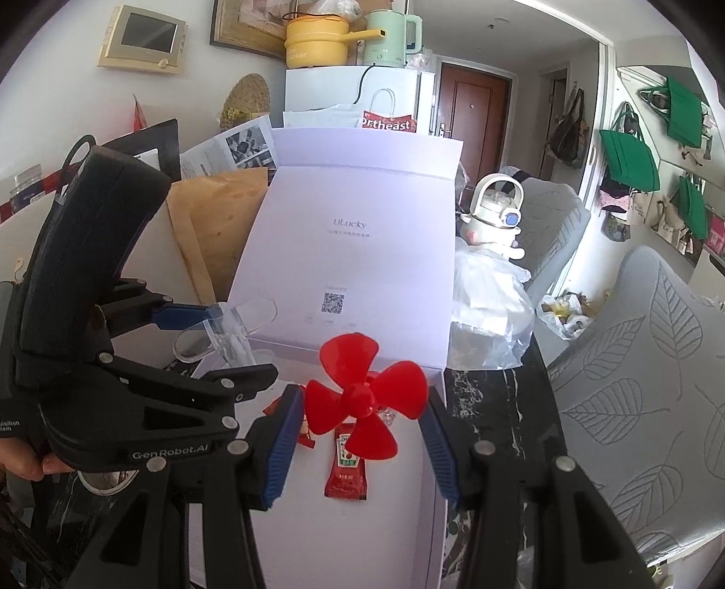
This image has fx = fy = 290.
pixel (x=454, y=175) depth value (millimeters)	315
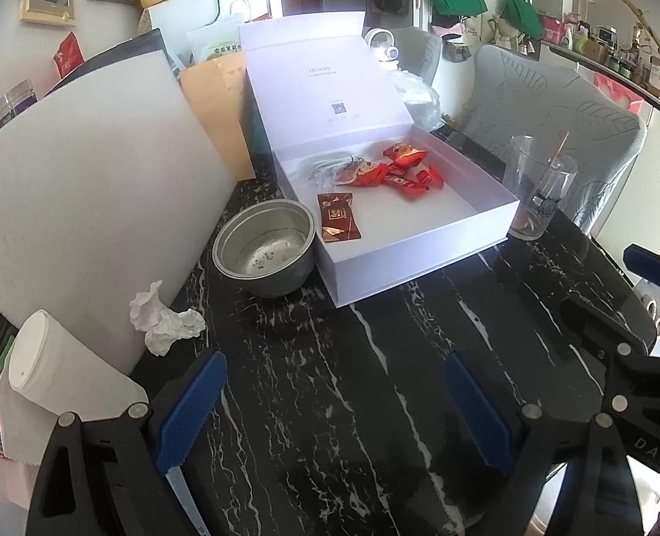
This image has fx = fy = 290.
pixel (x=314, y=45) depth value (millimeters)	391
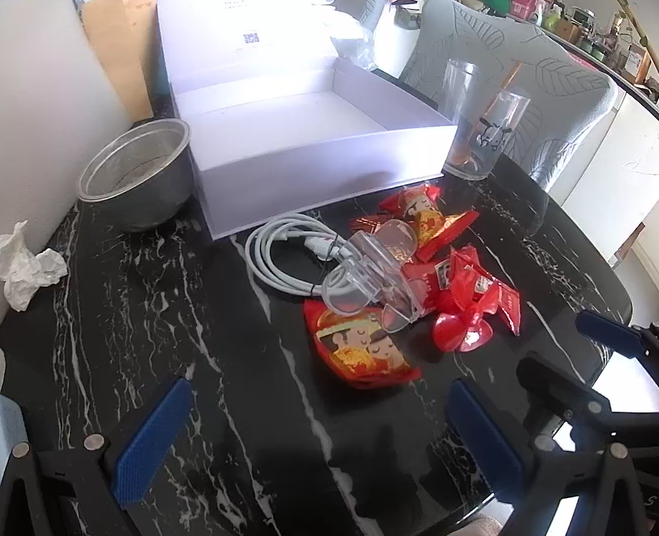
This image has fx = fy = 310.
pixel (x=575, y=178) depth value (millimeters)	1152
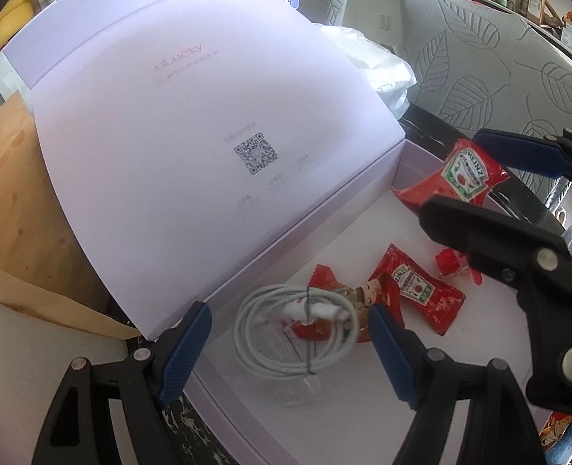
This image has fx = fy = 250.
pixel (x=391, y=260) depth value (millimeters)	165
